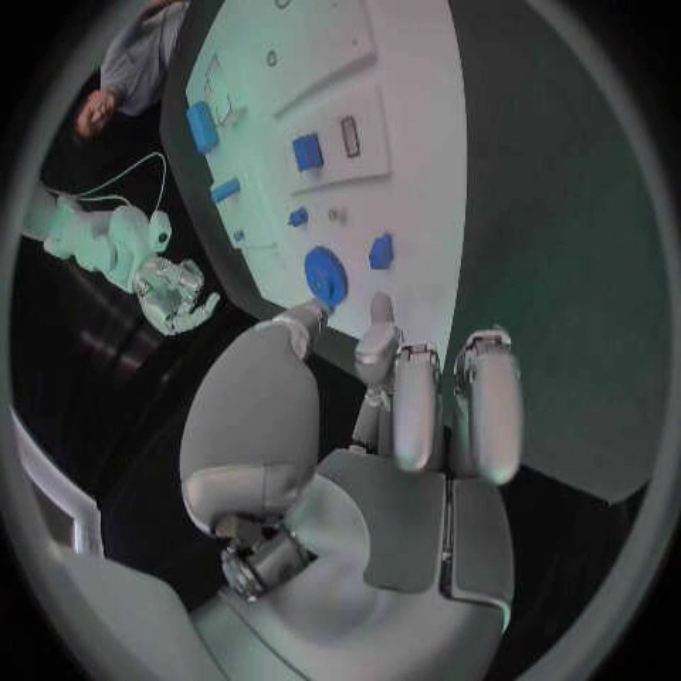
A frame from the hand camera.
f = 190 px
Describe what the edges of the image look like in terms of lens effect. Dark, rounded fisheye vignette
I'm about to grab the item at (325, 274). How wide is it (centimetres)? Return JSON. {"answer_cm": 5.8}
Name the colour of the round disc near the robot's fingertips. Blue
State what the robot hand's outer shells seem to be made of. Hard plastic or metal
